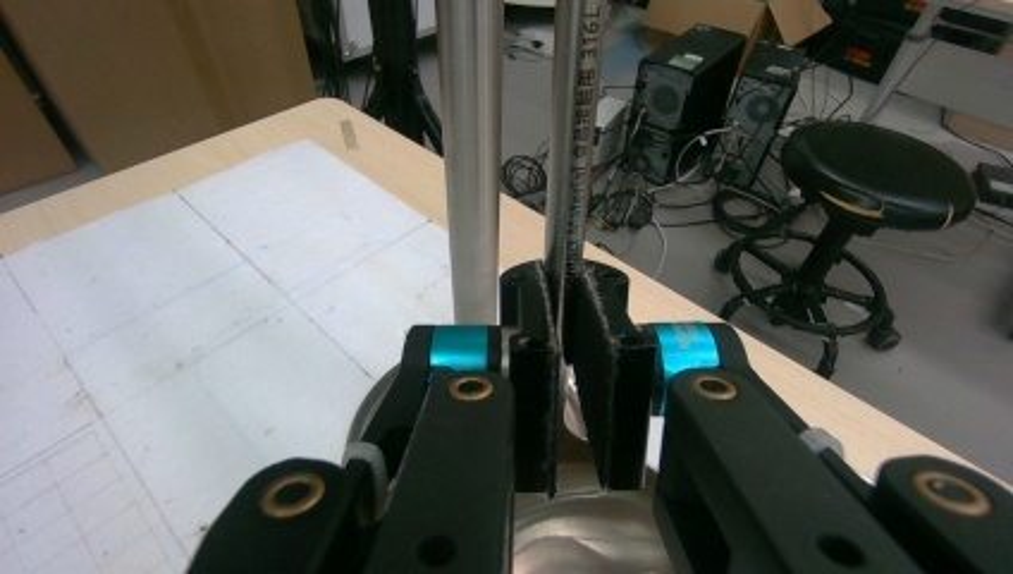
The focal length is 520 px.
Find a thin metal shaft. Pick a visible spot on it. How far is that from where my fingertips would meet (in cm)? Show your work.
Where the fingertips would meet: pixel (547, 316), depth ≈ 11.2 cm
Thin metal shaft: pixel (467, 118), depth ≈ 14.9 cm
Forward = object depth − fingertip depth = 14.9 − 11.2 = 3.7 cm
Right of the fingertips ≈ -2.0 cm
Down from the fingertips ≈ -5.5 cm
Distance = √(forward² + right² + down²) = √(3.7² + (-2.0)² + (-5.5)²) = 6.9 cm
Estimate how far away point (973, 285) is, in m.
1.37
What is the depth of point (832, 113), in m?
2.08
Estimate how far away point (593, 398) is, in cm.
8.8
